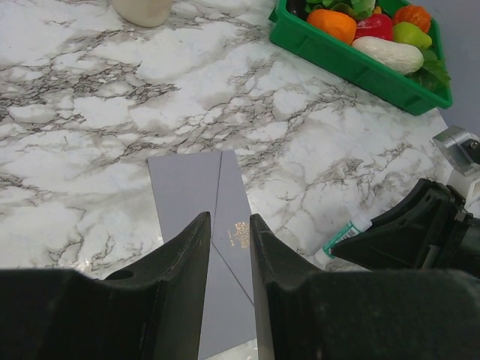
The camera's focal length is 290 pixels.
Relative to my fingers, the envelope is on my left.
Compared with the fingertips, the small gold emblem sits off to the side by 0.3 inches right.
